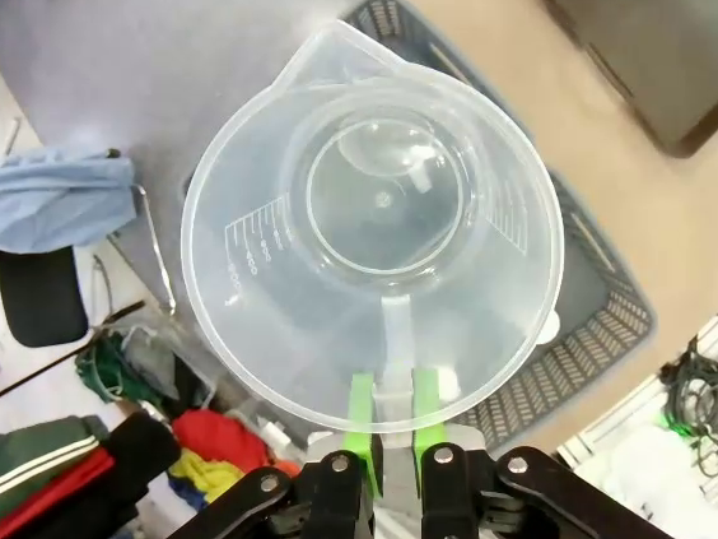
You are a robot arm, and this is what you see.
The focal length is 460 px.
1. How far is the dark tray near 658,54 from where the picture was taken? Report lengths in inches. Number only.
17.7
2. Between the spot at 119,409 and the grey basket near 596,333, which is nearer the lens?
grey basket near 596,333
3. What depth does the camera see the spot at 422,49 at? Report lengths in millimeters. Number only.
466
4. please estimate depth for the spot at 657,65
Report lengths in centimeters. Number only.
45.4
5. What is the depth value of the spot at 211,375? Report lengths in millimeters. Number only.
1562
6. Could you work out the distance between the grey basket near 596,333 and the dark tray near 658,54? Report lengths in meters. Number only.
0.363
